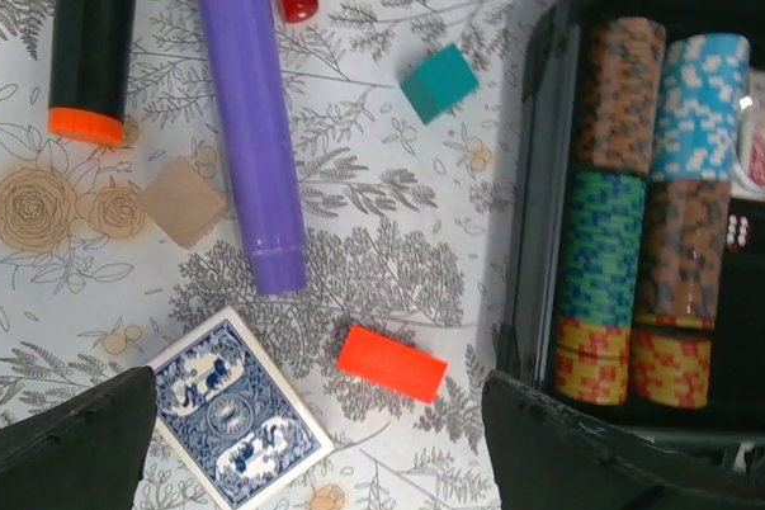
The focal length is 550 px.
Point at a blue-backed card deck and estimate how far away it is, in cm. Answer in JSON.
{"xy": [242, 431], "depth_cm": 26.9}
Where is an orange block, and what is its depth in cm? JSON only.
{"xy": [396, 367], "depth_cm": 27.9}
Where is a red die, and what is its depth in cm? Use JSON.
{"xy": [740, 228], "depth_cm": 28.9}
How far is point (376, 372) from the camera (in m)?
0.278
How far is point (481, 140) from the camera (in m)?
0.294
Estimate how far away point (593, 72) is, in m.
0.260
